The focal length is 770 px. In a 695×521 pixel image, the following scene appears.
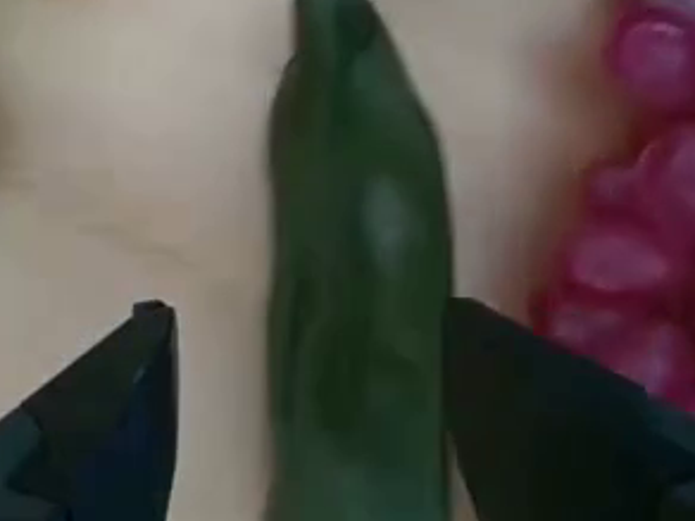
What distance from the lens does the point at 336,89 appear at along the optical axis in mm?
143

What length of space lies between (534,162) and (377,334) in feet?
0.18

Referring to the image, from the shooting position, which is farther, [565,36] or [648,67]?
[565,36]

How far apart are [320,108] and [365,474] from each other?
0.07 m

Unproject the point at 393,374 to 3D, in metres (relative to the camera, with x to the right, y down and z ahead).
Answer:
(0.008, 0.021, 0.149)

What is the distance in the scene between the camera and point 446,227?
0.15 m

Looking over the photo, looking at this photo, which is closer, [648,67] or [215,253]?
[648,67]

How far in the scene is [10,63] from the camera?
15.4 centimetres

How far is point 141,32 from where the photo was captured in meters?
0.16

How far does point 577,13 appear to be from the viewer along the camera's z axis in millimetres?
169

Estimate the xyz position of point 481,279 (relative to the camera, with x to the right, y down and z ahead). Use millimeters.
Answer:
(29, 4, 177)

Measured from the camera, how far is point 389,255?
14.6 centimetres

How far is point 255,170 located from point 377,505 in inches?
2.84

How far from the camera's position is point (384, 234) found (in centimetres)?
14.5

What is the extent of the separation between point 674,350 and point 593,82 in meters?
0.06

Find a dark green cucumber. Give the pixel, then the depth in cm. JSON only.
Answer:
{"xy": [360, 391], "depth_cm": 15.0}

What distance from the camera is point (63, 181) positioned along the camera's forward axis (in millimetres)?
161
